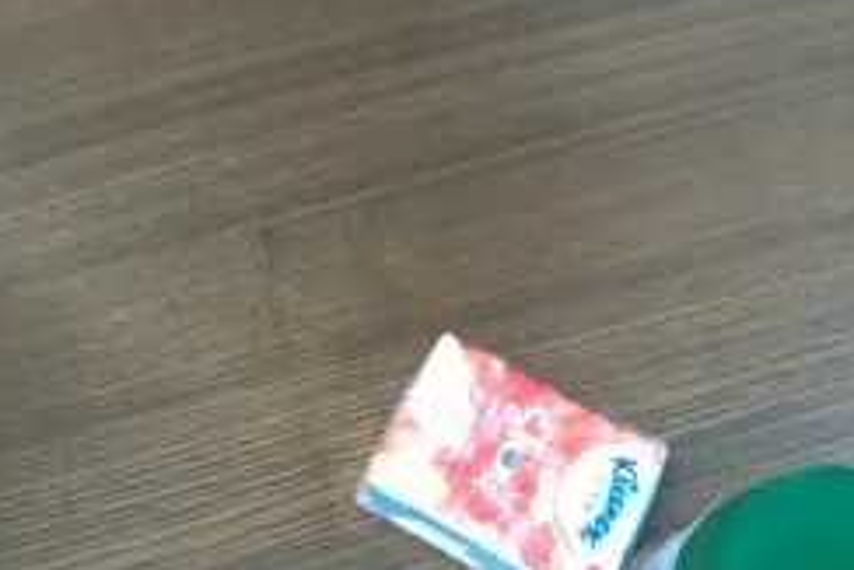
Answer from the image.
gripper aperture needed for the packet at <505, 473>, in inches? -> 2.9 in.
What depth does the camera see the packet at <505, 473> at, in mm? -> 316 mm.
